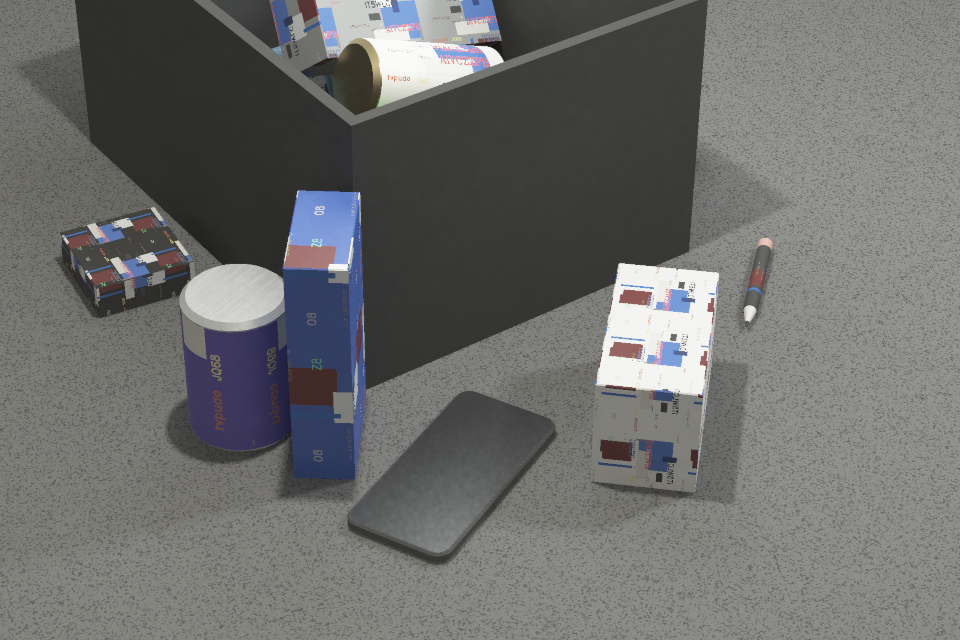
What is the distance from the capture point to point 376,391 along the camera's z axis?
1614 mm

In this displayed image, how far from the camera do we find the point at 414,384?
162.0 cm

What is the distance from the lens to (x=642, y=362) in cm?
150.6

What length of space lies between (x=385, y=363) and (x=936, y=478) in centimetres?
38.7

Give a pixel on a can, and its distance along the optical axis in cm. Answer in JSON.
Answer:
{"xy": [236, 357], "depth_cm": 150.6}

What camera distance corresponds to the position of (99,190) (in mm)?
1815

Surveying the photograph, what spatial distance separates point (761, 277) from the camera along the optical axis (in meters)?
1.709

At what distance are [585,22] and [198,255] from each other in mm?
343

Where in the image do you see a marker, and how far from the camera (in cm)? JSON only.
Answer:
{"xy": [757, 279], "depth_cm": 170.6}

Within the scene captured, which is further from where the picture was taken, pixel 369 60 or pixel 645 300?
pixel 369 60

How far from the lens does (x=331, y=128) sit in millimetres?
1505

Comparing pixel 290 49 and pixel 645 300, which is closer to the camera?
pixel 645 300

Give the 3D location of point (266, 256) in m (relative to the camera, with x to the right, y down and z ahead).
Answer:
(-0.154, -0.046, 1.663)

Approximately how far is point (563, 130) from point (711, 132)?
0.318 meters

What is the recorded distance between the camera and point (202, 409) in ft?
5.064

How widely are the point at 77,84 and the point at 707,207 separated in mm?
549

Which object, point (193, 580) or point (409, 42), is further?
point (409, 42)

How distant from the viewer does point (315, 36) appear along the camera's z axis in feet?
5.656

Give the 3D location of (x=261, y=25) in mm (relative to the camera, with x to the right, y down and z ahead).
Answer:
(-181, -244, 1905)
